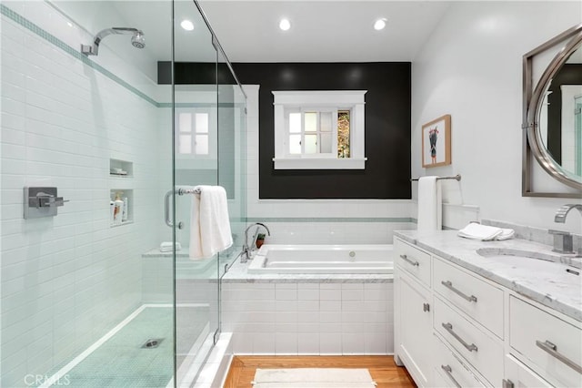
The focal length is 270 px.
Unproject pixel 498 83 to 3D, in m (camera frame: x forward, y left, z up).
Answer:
(1.60, -1.25, 0.66)

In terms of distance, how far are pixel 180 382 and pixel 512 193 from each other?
205 centimetres

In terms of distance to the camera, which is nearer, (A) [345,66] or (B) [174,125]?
(B) [174,125]

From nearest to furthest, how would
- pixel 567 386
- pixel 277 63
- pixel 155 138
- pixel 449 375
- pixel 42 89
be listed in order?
pixel 567 386, pixel 449 375, pixel 42 89, pixel 155 138, pixel 277 63

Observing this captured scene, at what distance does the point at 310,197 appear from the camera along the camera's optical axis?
2.94 meters

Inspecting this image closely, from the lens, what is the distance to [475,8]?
5.92 feet

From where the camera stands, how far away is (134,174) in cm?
190

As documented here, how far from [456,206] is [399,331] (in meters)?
1.02

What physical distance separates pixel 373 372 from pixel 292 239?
145 centimetres

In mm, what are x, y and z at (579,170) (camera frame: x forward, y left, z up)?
(1132, -1224, 98)

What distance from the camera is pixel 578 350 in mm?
617

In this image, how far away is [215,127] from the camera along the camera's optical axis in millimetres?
1907

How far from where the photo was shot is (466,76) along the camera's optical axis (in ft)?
6.26

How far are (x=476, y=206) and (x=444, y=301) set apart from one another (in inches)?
36.9

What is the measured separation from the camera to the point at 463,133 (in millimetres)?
1960

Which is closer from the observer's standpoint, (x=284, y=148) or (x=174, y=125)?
(x=174, y=125)

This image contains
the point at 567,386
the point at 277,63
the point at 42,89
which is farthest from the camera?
the point at 277,63

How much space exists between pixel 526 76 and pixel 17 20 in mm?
2515

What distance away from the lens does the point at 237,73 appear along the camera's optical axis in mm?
2891

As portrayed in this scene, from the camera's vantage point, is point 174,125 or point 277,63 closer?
point 174,125

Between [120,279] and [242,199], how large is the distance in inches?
49.1

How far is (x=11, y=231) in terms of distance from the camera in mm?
1267

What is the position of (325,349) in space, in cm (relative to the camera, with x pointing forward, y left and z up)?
(194, -25, -113)
